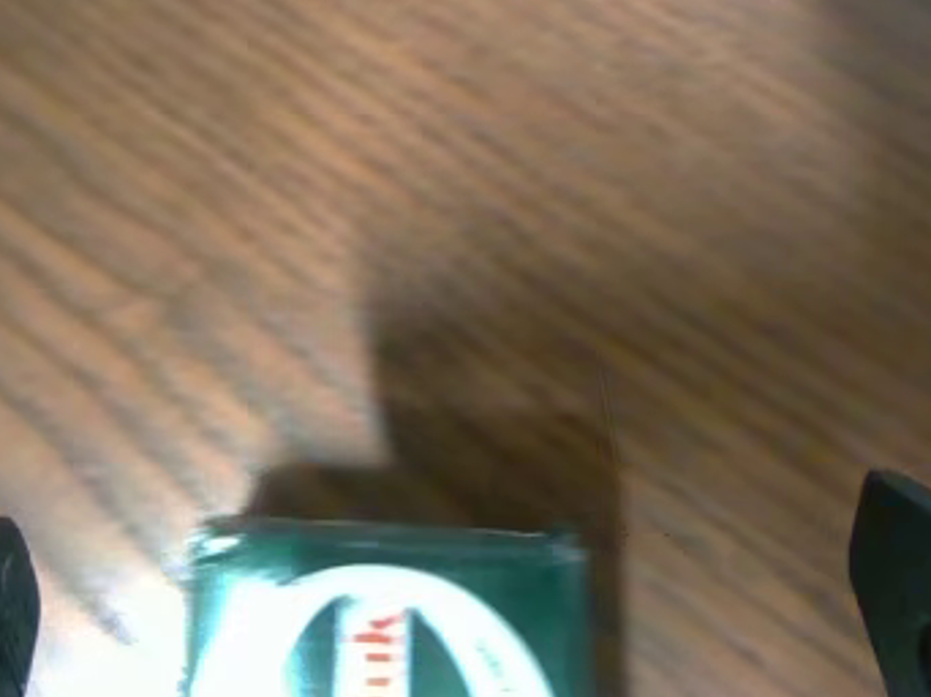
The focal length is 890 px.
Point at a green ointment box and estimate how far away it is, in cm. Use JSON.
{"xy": [387, 635], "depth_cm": 12.7}
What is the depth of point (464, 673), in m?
0.127
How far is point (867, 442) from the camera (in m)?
0.156
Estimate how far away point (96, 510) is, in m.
0.167
